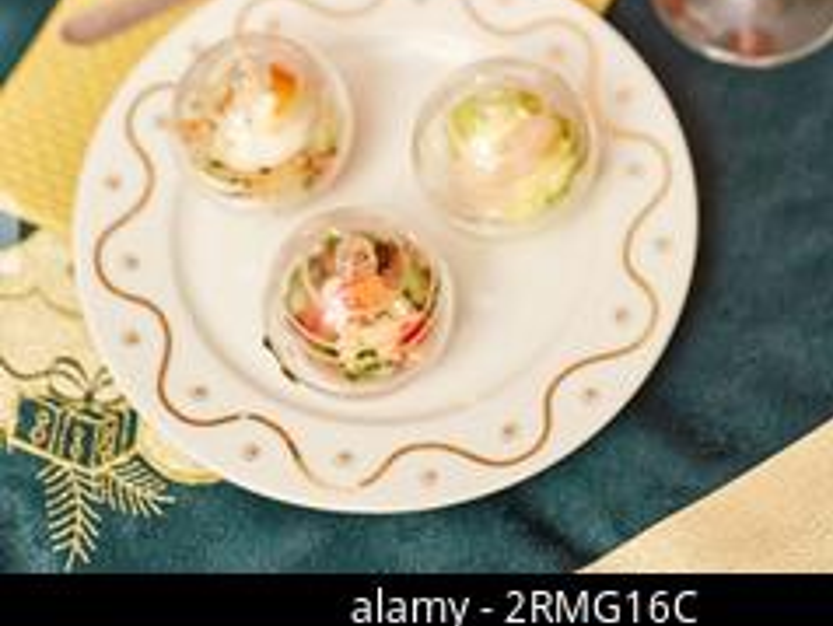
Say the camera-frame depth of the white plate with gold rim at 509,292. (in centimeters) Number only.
105.1
